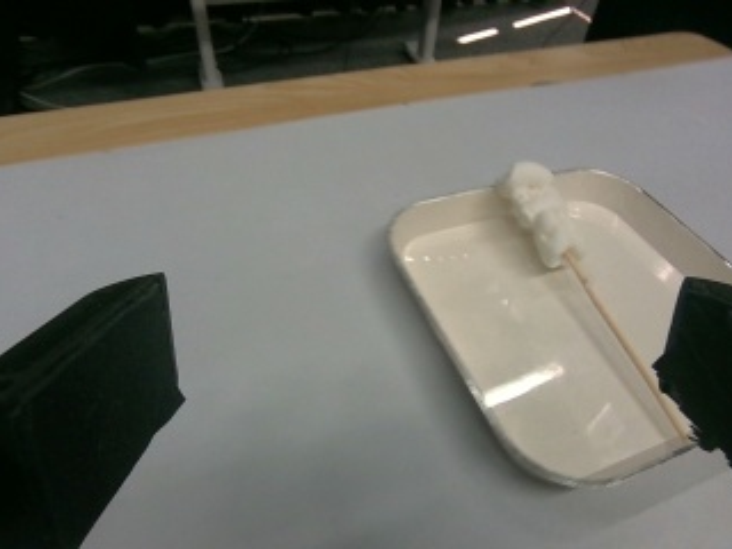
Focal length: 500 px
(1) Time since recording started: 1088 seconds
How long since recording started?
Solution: 1088 seconds
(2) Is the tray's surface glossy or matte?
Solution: Glossy
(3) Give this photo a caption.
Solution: A stick with white, lumpy pieces on its end rests in a shallow dish on a pale table, seen between two dark gripper fingers.
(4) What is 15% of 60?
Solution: 15% of 60 is 9.
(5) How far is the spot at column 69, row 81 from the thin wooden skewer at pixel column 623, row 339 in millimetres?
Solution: Straight-line distance, the spot at column 69, row 81 to the thin wooden skewer at pixel column 623, row 339: 1933 mm.
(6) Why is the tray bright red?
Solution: The tray isn't red; it is cream-coloured.
